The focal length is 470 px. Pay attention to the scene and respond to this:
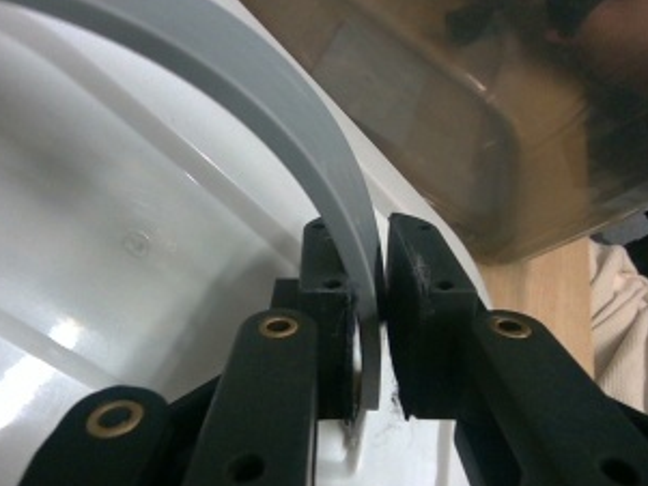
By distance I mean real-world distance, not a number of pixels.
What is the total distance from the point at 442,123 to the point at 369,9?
0.265ft

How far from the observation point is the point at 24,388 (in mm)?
105

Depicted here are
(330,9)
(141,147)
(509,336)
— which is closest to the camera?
(509,336)

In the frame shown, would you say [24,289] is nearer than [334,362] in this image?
No

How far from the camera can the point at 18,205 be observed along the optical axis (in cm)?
10.6

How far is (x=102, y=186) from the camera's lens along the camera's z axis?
0.410 ft

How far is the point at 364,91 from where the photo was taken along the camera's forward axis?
0.217m

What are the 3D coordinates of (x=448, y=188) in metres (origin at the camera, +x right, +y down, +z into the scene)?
(0.056, -0.025, 0.211)

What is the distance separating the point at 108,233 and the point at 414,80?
181 mm

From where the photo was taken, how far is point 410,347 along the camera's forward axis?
3.17 inches

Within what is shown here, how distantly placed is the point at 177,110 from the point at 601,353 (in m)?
0.331

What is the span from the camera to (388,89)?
22.7 cm

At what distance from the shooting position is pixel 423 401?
0.082 metres

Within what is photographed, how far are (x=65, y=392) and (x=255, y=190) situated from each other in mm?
84

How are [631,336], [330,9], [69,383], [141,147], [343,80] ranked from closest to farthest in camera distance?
[69,383]
[141,147]
[343,80]
[330,9]
[631,336]

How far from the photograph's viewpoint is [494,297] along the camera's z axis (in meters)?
0.192

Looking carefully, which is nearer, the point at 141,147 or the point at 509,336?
the point at 509,336

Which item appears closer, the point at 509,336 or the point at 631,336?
the point at 509,336

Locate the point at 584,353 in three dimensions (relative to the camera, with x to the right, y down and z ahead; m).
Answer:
(0.113, 0.048, 0.203)

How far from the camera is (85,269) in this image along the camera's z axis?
12.0cm

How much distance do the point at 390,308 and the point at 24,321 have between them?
3.49 inches

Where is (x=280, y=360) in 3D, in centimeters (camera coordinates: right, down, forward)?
(-0.6, 1.7, 6.6)
